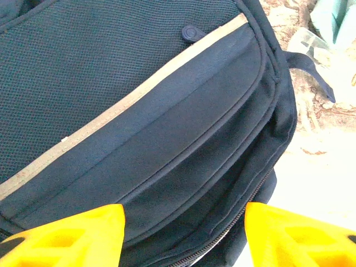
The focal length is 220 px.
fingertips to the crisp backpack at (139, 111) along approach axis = 3.0 inches.
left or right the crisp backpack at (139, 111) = Left.
